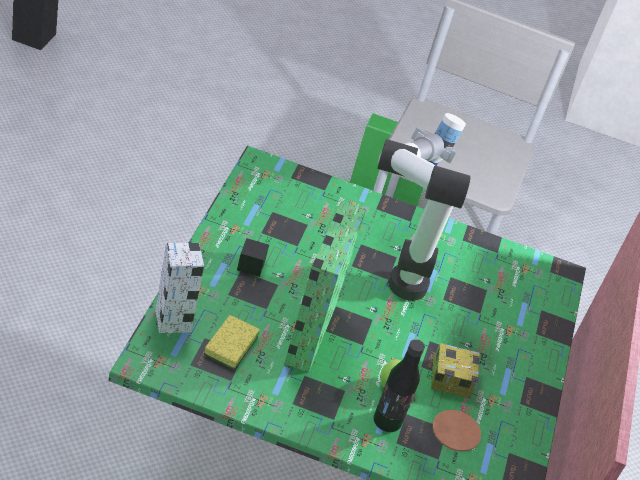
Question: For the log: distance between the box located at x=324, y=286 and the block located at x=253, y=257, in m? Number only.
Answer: 0.34

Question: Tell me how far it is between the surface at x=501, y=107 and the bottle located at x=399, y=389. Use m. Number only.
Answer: 2.75

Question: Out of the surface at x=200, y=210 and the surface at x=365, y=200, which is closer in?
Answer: surface at x=365, y=200

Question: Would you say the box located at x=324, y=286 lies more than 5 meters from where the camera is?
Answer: No.

